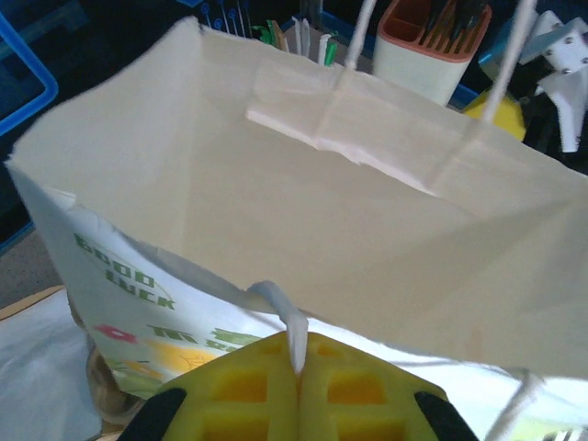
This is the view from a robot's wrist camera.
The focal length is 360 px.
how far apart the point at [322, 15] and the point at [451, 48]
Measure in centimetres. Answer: 46
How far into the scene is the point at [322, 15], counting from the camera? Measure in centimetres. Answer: 82
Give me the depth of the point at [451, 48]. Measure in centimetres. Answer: 46
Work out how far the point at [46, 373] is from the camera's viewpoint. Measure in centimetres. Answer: 46
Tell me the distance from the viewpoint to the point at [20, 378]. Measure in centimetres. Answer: 46
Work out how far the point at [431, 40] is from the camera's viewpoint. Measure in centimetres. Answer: 47
